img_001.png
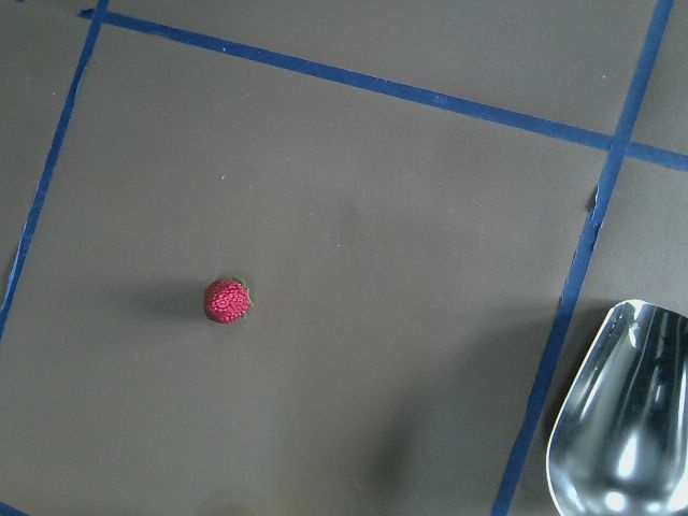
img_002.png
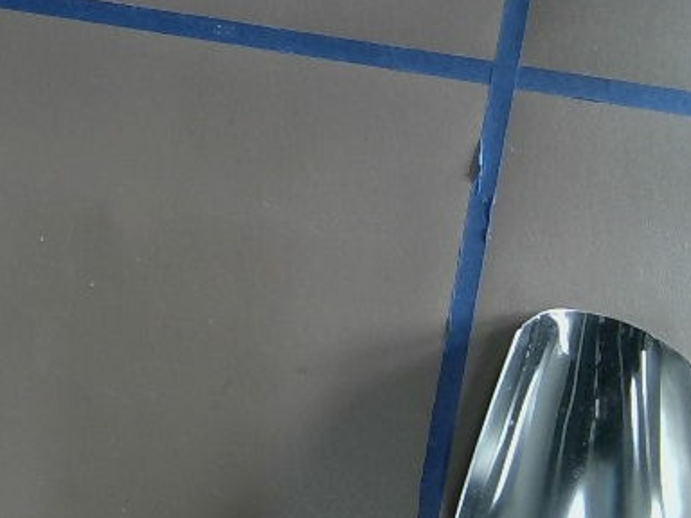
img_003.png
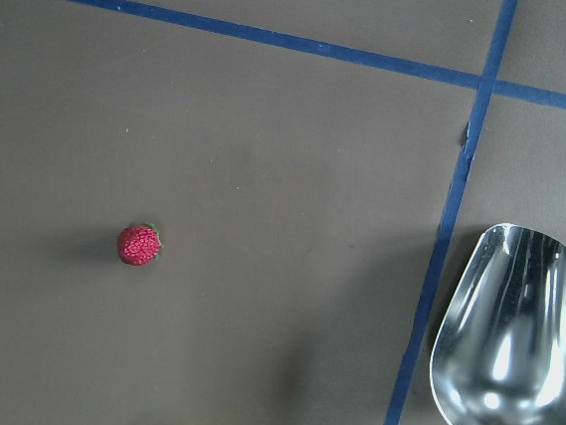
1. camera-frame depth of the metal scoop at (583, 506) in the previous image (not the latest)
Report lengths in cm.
That's 34.0 centimetres.
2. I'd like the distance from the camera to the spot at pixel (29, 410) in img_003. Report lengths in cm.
Around 39.1 centimetres.
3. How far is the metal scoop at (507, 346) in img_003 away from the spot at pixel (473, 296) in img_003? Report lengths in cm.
About 4.0 centimetres.
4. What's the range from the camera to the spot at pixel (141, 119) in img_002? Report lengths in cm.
The camera is 35.8 centimetres from the spot at pixel (141, 119) in img_002.
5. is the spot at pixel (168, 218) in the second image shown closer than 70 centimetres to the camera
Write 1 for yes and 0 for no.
1
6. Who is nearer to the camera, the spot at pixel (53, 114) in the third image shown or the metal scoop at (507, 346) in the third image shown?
I'd say the metal scoop at (507, 346) in the third image shown.
